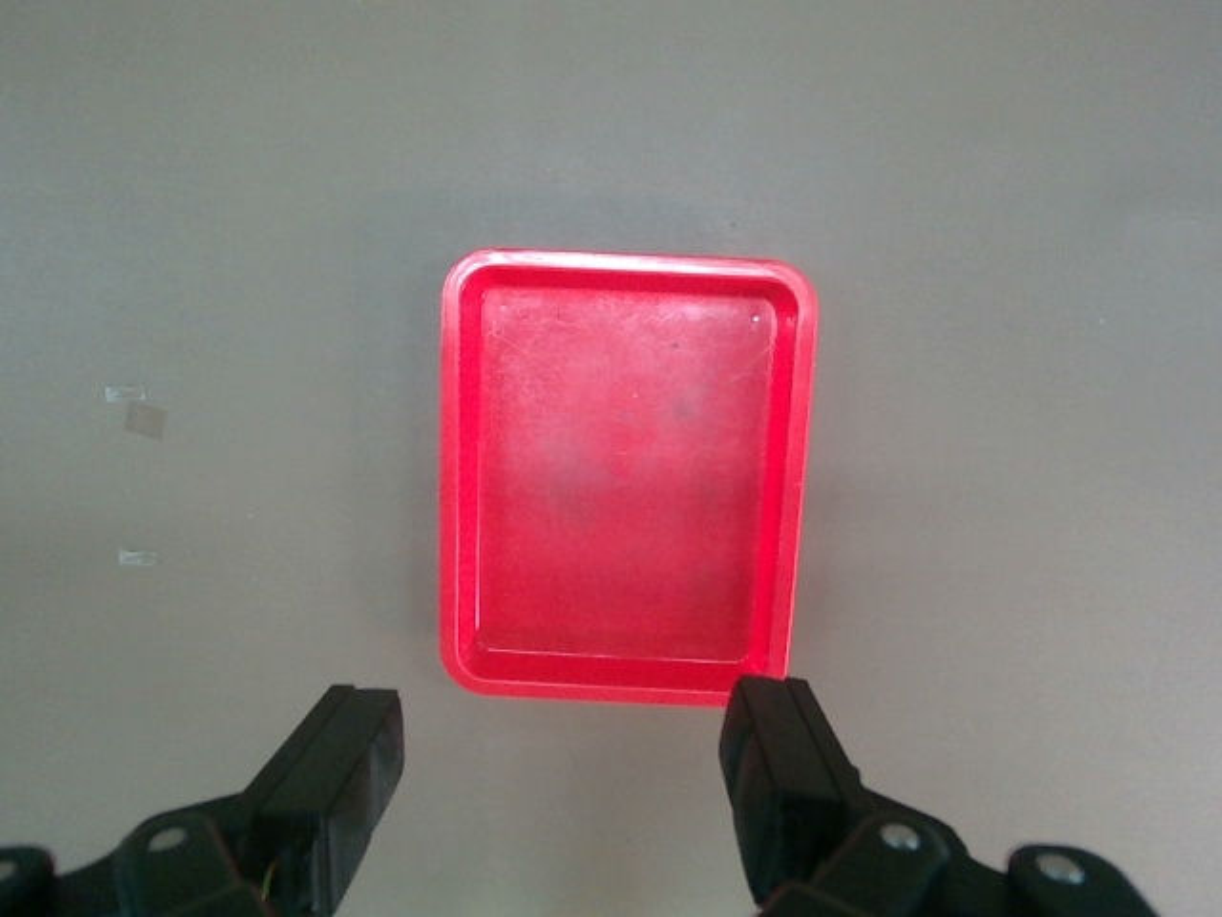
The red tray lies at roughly fifty-six centimetres from the camera.
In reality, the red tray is twenty-six centimetres wide.
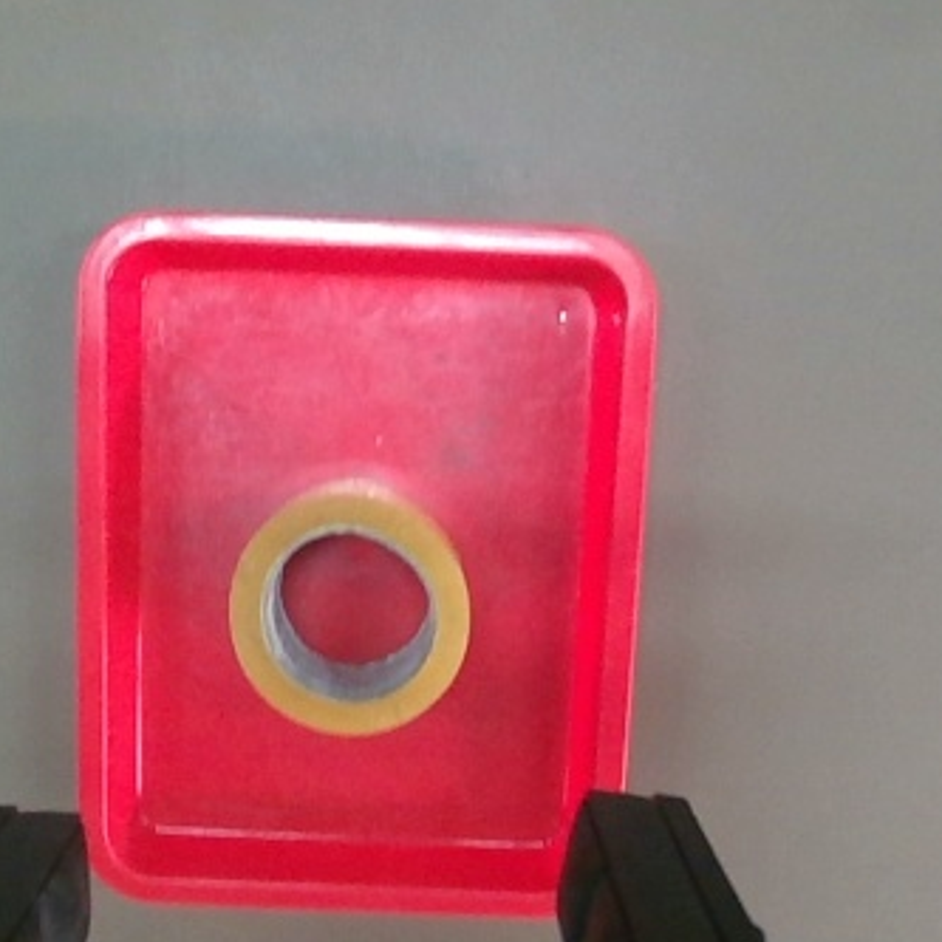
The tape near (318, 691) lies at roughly fifty-one centimetres from the camera.
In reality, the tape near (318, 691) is eleven centimetres wide.
